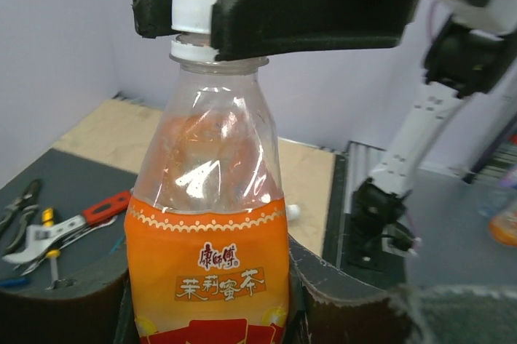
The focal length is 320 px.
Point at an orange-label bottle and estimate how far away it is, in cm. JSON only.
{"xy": [208, 258], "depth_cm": 7.7}
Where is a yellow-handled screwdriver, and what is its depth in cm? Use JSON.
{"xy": [54, 253], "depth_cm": 51.7}
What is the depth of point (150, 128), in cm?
87.4
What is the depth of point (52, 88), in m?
0.737
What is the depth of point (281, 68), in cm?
80.2
